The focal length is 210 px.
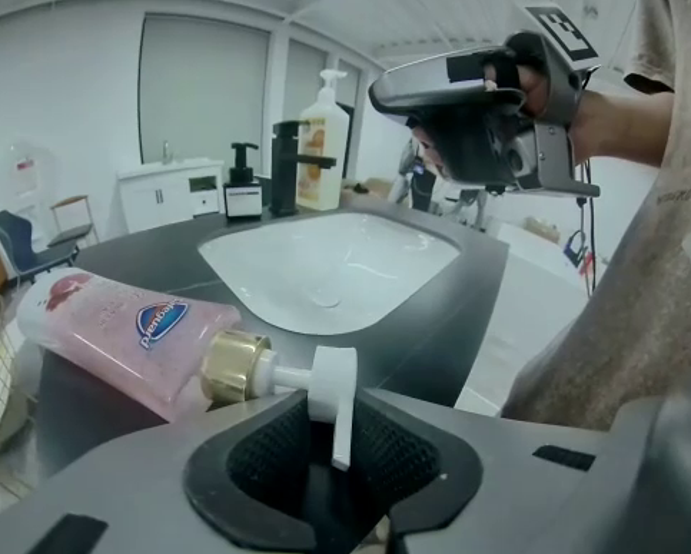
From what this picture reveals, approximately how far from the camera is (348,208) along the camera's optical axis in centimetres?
56.5

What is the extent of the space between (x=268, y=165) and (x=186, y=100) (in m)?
1.365

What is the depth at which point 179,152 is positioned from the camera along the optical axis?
1894mm

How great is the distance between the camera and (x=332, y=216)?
47.7 cm

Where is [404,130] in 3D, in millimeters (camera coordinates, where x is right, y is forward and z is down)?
(1428, 4545, -3438)

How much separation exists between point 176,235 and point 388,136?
511.8 cm

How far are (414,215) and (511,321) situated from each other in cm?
93.7

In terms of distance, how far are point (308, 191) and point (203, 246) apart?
28.1cm

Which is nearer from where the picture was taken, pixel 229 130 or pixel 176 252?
pixel 176 252

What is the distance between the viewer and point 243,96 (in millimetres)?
2156

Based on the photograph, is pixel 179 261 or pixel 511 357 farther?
pixel 511 357

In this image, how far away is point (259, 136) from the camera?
2597mm

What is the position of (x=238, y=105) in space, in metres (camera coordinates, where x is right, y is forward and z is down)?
(-1.321, 2.162, -2.228)

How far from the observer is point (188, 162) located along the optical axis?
1741mm

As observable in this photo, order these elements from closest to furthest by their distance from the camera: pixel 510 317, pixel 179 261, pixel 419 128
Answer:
pixel 419 128, pixel 179 261, pixel 510 317

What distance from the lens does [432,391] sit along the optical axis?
0.130 meters

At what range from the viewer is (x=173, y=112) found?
1.637 metres
